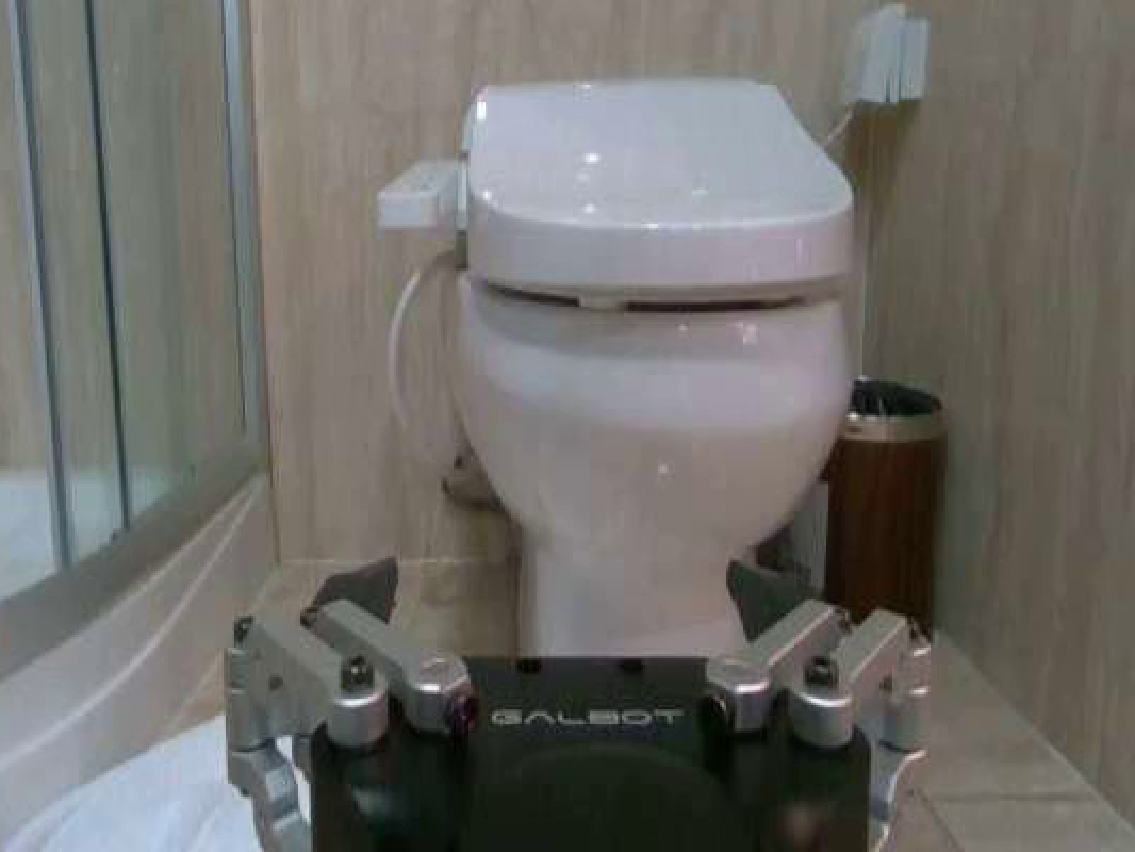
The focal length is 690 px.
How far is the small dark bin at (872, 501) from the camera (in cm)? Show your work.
Real span ≈ 14.1 cm
Edge pixels: (829, 498), (937, 506)
Span in pixels = √((937 - 829)² + (506 - 498)²) = 108 px
Depth = focal length × real span / span in pixels = 690 × 14.1 / 108 = 90.1 cm
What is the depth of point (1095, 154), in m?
0.72
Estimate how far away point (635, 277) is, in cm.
49.0
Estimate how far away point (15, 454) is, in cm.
111.9
